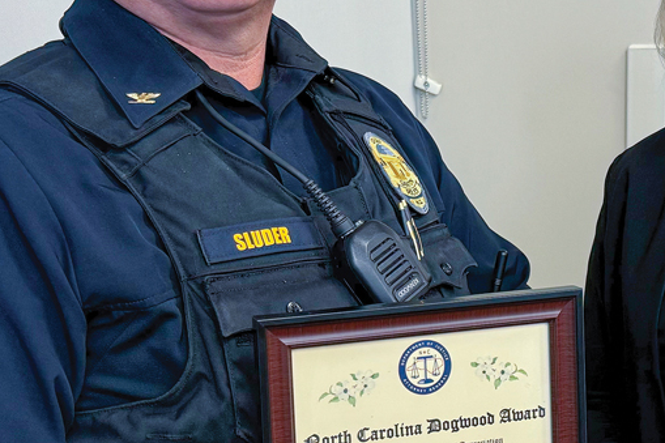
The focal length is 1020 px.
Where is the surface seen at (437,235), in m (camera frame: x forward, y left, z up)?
(1.20, -0.12, -0.02)

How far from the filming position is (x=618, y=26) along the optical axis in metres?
2.31

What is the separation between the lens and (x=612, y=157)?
94.3 inches

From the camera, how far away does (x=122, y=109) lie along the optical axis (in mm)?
1018

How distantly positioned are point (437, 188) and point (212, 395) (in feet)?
1.49

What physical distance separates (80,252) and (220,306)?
0.43 feet

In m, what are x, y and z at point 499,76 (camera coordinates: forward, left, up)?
(2.49, -0.41, 0.36)

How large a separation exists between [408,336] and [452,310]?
0.05 meters

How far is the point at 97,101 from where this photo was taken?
102 cm

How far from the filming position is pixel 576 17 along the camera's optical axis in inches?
92.9

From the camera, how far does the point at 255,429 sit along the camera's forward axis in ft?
3.23

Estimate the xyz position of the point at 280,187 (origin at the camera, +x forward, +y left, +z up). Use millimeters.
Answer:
(1065, 51, 35)

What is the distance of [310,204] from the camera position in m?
1.07

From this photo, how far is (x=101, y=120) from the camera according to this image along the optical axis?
1002 millimetres

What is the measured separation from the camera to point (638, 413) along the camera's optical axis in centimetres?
116

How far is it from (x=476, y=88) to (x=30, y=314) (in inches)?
69.9

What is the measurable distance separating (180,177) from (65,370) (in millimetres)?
206

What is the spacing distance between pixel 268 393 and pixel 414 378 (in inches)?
5.1
